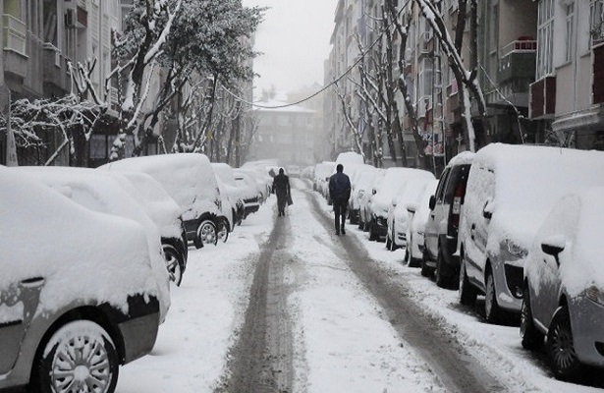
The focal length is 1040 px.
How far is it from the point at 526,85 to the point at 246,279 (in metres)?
16.5

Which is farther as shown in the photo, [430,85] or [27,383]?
[430,85]

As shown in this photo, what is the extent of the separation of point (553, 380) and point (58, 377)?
156 inches

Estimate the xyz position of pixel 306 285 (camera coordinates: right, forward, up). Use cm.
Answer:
(7, 1553, -133)

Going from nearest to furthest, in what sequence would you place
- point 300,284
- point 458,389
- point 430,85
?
point 458,389, point 300,284, point 430,85

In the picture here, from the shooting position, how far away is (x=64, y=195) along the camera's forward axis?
25.2 feet

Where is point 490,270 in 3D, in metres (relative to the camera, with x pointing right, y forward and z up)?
(2.14, 11.77, -0.84)

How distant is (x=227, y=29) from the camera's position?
37.3 m

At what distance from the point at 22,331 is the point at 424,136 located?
145 ft

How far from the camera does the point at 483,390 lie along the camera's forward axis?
7984mm

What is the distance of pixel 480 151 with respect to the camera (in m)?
14.0

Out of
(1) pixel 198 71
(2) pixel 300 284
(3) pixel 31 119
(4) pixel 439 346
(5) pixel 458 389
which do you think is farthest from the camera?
(1) pixel 198 71

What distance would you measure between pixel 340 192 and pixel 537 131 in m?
7.95

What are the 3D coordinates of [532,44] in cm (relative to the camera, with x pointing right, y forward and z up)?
(685, 3077, 451)

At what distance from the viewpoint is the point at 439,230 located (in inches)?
631

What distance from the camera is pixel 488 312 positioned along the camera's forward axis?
11766 millimetres

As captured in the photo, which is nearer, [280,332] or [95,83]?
[280,332]

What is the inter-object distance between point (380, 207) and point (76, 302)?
1985 centimetres

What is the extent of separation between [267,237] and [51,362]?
21293 millimetres

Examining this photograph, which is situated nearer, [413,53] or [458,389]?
[458,389]

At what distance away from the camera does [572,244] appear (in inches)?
345

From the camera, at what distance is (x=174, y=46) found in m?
36.8

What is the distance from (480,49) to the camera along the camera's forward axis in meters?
38.5
